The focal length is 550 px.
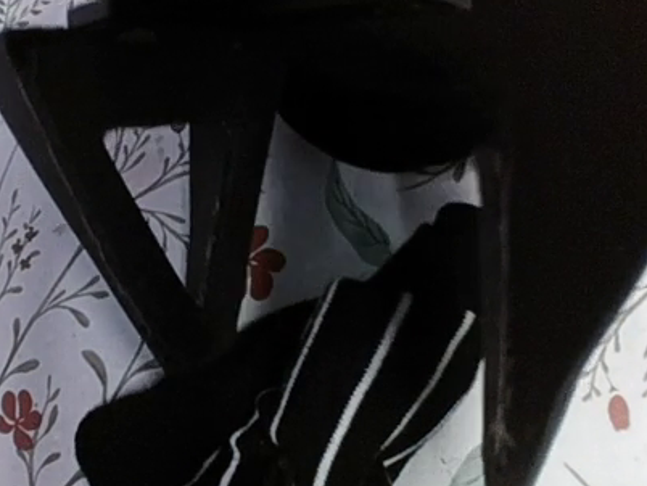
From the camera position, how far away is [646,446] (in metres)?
0.107

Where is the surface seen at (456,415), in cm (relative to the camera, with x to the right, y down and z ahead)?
(2.9, 3.8, 11.5)

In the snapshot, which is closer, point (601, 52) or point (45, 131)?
point (601, 52)

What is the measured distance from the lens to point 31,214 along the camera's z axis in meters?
0.141

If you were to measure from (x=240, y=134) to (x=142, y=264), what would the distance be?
0.037 meters

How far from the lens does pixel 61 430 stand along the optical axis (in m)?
0.120

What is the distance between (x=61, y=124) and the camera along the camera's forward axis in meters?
0.085

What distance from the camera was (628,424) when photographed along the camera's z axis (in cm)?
10.9

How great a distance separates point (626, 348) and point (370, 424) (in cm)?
7.2

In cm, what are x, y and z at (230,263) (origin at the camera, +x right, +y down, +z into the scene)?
(-2.1, 0.5, 12.1)

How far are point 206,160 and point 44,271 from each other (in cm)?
5.8

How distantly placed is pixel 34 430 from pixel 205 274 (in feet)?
0.207

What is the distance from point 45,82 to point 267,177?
0.066 meters

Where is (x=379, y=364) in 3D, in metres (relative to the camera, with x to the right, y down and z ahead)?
(0.008, 0.019, 0.082)

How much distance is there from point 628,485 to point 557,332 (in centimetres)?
8.7

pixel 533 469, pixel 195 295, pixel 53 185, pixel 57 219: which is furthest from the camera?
pixel 57 219

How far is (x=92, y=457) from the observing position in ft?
0.337

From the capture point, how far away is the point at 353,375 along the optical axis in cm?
8.2

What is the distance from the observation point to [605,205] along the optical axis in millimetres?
40

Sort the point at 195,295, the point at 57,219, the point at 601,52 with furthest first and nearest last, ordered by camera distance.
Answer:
the point at 57,219, the point at 195,295, the point at 601,52

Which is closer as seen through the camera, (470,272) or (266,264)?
(470,272)

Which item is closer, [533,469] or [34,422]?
[533,469]

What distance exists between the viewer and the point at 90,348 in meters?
0.127
